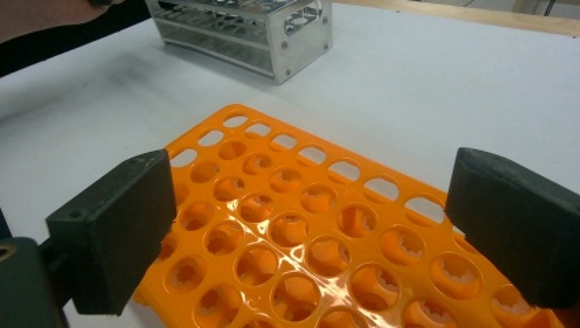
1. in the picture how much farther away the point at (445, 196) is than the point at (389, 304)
2 cm
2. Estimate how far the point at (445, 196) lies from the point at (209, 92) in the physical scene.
27 cm
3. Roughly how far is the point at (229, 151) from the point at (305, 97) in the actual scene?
14 cm
